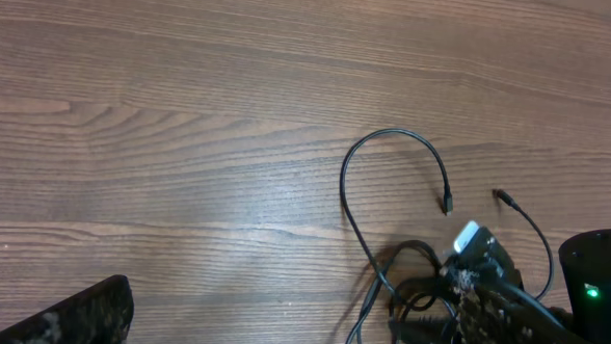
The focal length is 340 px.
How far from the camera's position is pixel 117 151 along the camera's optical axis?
0.348m

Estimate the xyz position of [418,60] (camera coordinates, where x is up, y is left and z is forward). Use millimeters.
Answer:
(156, -158, 476)

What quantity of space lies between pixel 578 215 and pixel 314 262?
407 millimetres

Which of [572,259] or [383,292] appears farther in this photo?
[383,292]

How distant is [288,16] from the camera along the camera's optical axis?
1.434 ft

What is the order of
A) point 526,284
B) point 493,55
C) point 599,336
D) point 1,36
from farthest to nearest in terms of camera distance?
point 493,55 > point 526,284 > point 1,36 > point 599,336

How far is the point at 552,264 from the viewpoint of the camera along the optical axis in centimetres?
45.7

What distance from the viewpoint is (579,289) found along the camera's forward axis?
21.5cm

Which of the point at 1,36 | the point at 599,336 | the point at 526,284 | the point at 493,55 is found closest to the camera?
the point at 599,336

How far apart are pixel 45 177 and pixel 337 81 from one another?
1.107ft

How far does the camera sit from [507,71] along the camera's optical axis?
51.6 cm

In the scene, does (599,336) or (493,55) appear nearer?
(599,336)

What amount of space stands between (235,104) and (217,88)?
0.027 m

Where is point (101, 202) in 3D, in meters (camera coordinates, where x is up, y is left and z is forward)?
(-0.030, 0.204, 0.334)

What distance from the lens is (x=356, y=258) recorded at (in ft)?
1.280

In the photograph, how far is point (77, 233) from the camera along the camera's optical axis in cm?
32.2

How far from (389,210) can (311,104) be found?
161 mm

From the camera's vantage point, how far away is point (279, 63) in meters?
0.418

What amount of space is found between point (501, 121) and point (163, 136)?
0.458m

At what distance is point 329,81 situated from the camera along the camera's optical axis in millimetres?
432

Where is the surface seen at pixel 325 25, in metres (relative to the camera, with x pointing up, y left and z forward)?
(0.194, -0.027, 0.449)

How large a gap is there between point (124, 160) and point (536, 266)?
1.742 feet
